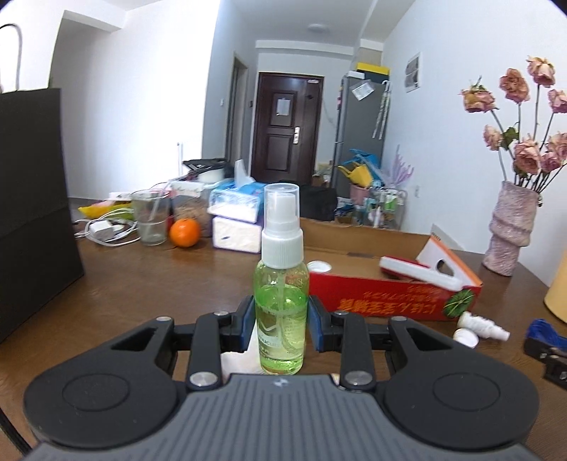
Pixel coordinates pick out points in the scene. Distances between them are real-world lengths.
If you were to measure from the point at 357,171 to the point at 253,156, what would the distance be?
264.2 centimetres

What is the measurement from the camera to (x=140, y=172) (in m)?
2.765

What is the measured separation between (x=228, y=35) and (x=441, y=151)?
9.264 ft

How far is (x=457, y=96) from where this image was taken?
117.7 centimetres

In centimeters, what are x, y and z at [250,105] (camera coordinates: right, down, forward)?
(-56.3, -227.1, 417.1)

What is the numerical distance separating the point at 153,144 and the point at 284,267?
3.091 m

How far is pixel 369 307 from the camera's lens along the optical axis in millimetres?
355

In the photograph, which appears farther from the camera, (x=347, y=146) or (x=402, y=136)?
(x=347, y=146)

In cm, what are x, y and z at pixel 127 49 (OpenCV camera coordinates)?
(-189.7, -229.5, 221.5)

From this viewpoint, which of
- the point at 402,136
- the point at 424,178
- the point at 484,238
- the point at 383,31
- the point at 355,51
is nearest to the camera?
the point at 484,238

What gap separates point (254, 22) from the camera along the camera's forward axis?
296.7 cm

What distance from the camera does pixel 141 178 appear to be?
2793 millimetres

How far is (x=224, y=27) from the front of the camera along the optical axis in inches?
92.78

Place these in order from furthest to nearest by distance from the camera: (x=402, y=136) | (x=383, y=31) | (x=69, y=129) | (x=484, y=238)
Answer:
(x=69, y=129)
(x=383, y=31)
(x=402, y=136)
(x=484, y=238)

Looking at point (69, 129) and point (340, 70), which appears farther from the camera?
point (340, 70)

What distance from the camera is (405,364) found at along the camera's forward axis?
6.6 cm

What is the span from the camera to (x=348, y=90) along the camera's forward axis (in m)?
2.671

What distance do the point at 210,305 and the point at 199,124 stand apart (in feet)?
8.617

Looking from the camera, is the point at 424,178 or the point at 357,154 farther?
the point at 357,154

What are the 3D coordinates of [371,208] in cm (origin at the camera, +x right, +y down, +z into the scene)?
(78.7, -24.7, 224.9)

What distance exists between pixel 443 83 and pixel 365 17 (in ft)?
6.506

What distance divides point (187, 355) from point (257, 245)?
29.7cm

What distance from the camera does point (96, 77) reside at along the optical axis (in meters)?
2.360
